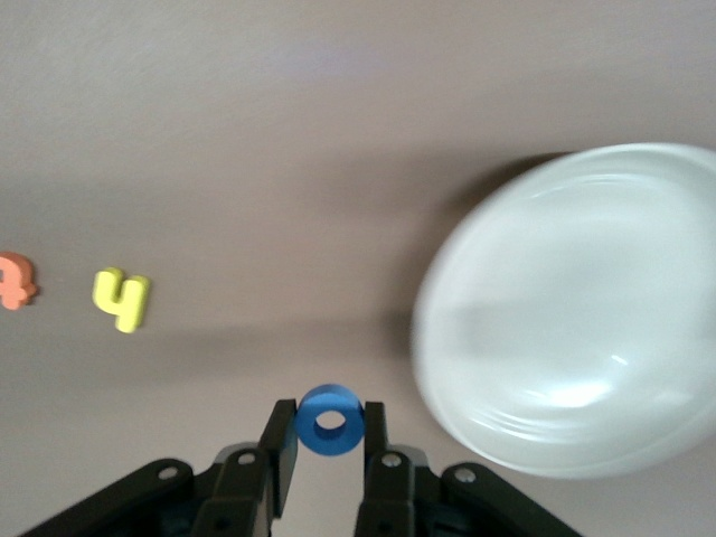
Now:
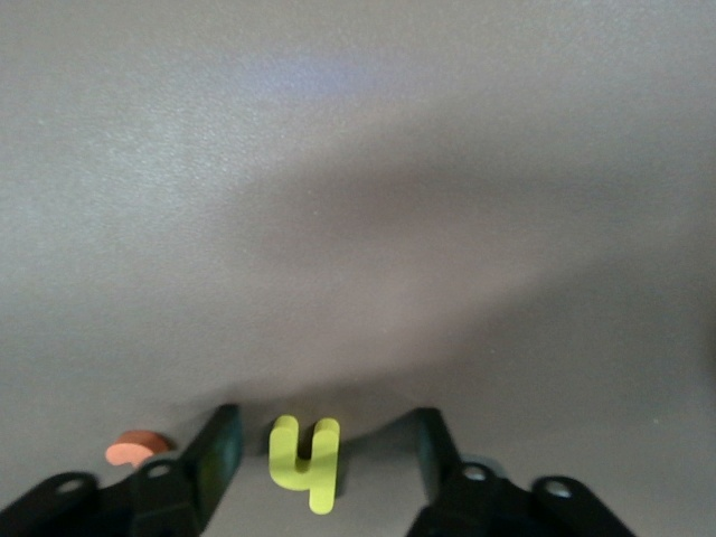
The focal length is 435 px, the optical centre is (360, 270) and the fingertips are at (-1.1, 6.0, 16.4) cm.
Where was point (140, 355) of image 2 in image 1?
[21, 204]
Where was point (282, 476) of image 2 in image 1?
[100, 301]
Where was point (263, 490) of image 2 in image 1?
[84, 306]
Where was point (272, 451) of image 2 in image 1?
[96, 284]
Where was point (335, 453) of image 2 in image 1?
[141, 298]
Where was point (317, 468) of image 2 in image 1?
[127, 304]
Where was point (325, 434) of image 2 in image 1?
[136, 283]
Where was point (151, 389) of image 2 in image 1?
[26, 228]
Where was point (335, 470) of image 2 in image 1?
[139, 309]
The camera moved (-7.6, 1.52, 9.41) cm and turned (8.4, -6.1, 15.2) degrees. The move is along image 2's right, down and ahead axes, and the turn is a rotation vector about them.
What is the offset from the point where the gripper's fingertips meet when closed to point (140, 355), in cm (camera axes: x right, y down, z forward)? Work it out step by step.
In image 1: (21, 204)
Lens distortion: too large to triangulate
Depth by eye ≈ 14.6 cm
Right of the camera = (x − centre x) × depth / focal length = (140 − 360) × 14.6 / 435 = -7.4 cm
Down from the camera = (y − centre y) × depth / focal length = (355 − 270) × 14.6 / 435 = 2.9 cm
Offset = (right, down, depth) − fingertips = (-7.4, 2.9, 14.6) − (-1.1, 6.0, 16.4) = (-6.3, -3.1, -1.8) cm
Is that point where the fingertips would close? no
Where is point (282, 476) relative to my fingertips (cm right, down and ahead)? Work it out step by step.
In image 1: (100, 301)
Lens distortion: small
Corrected for the turn = (100, 301) rotated by (-8.4, 6.1, -15.2) degrees = (177, 422)
Disparity in x = 177 − 282 = -105 px
Pixels from centre = 177 − 360 = -183 px
Depth = (focal length × move right − pixels from centre × move ahead) / disparity = (435 × (-7.6) − (-183) × 9.41) / (-105) = (-3306 − (-1722.03)) / (-105) = -1583.97 / (-105) = 15.1 cm
Right of the camera = (x − centre x) × depth / focal length = (282 − 360) × 15.1 / 435 = -2.7 cm
Down from the camera = (y − centre y) × depth / focal length = (476 − 270) × 15.1 / 435 = 7.2 cm
Offset = (right, down, depth) − fingertips = (-2.7, 7.2, 15.1) − (-1.1, 6.0, 16.4) = (-1.6, 1.2, -1.3) cm
Is that point where the fingertips would close? maybe
